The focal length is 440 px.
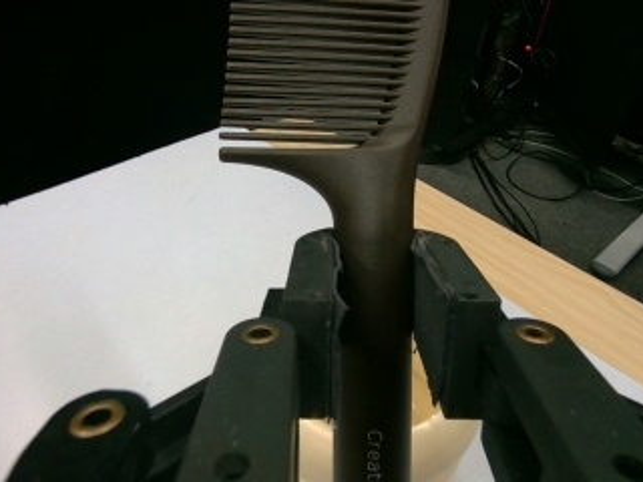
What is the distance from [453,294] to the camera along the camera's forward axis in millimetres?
74

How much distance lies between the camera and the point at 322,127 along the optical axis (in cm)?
9.4

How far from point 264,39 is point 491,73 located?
1.776m

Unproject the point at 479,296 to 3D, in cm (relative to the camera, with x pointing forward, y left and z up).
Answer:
(7.3, -2.7, -0.9)

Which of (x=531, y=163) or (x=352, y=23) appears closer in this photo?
(x=352, y=23)

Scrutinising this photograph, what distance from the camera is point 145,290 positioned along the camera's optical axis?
33.2cm

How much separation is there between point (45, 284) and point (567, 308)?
40.7 centimetres

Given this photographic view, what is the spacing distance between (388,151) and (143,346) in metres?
0.259

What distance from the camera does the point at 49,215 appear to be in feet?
1.299

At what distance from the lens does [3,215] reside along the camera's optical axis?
396mm

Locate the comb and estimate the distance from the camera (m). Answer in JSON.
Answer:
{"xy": [354, 121], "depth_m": 0.093}

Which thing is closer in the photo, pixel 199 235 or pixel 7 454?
pixel 7 454

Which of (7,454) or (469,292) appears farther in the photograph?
(7,454)

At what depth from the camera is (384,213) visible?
0.093 metres

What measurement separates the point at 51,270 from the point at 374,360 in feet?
1.105

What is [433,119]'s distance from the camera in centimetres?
160.5

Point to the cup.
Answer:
[314, 446]

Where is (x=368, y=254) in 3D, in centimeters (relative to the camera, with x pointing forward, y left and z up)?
(9.3, -1.0, -0.3)

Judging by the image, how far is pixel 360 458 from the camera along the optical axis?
0.093 metres
